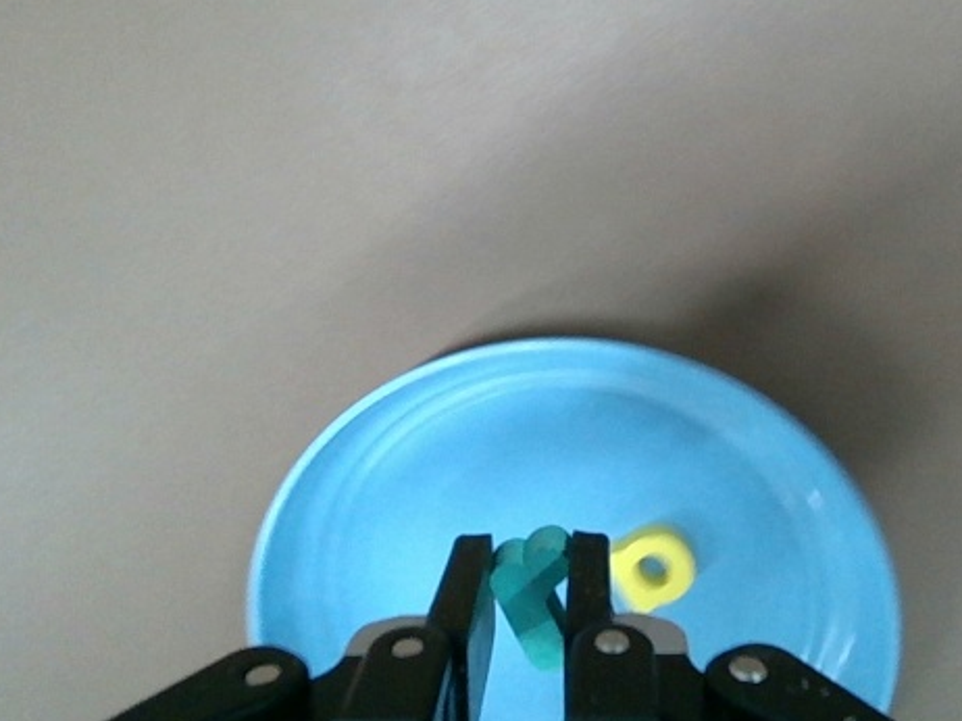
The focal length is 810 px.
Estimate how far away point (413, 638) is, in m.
0.12
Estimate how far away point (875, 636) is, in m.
0.24
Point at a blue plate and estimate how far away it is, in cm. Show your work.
Position in the image: (611, 438)
Endpoints: (278, 494), (879, 533)
Apparent span = √((879 − 278)² + (533 − 494)²) = 602 px
Real span ≈ 17.3 cm
Distance = focal length × real span ÷ apparent span = 810 × 17.3 ÷ 602 = 23.3 cm
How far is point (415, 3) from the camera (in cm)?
22.7
